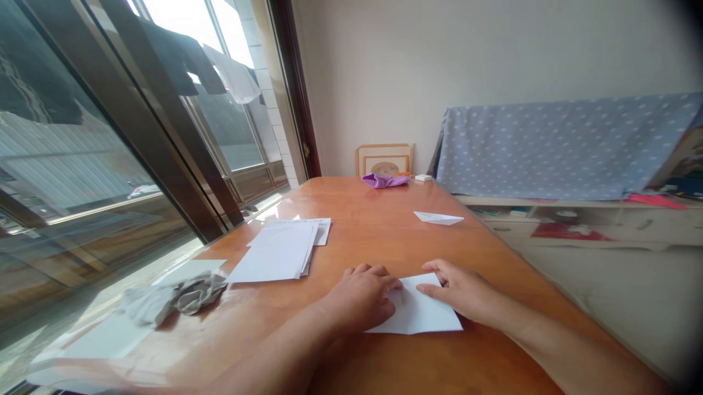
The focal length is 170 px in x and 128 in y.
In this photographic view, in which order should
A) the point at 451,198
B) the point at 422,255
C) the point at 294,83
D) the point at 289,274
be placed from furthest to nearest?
the point at 294,83, the point at 451,198, the point at 422,255, the point at 289,274

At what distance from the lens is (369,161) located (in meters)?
1.531

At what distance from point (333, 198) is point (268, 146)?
2.932 meters

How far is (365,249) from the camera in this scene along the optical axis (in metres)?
0.448

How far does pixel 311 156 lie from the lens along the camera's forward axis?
1.373m

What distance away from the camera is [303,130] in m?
1.260

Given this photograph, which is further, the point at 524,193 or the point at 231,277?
the point at 524,193

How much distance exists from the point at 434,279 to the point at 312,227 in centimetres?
35.5

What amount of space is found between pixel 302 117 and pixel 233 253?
1.222m

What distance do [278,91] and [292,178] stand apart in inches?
30.61

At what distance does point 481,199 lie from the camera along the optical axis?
1.366 metres

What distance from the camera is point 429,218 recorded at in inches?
21.93

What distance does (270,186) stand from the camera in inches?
135.94

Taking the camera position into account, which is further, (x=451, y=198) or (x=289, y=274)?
(x=451, y=198)

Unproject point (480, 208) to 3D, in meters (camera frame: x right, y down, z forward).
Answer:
(1.066, 0.067, 1.462)

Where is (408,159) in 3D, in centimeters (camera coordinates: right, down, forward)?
(47.8, -49.1, 150.2)

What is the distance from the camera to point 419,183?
1023 millimetres

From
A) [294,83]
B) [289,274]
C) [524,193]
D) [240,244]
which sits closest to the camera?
[289,274]

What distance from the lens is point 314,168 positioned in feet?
4.767

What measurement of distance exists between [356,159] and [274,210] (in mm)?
1958

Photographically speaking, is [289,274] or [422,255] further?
[422,255]

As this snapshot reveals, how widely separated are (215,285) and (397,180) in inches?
34.57

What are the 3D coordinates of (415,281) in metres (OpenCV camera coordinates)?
(0.115, 0.192, 0.320)
